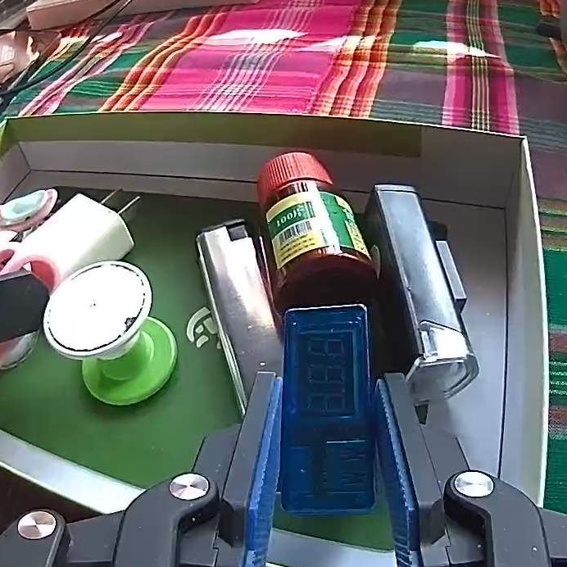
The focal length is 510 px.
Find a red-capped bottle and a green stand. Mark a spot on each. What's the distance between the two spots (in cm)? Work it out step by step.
Red-capped bottle: at (319, 251), depth ~ 13.8 cm
Green stand: at (133, 377), depth ~ 14.4 cm
Difference in the image plane ~ 6.9 cm
Depth difference = 14.4 - 13.8 = 0.6 cm
Distance = sqrt(difference in the image plane**2 + depth difference**2) = sqrt(6.9**2 + 0.6**2) = 6.9 cm
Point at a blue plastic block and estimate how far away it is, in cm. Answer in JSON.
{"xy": [328, 451], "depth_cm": 11.4}
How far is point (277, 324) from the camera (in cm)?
14.9
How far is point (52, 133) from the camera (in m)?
0.212
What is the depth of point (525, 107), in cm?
24.4
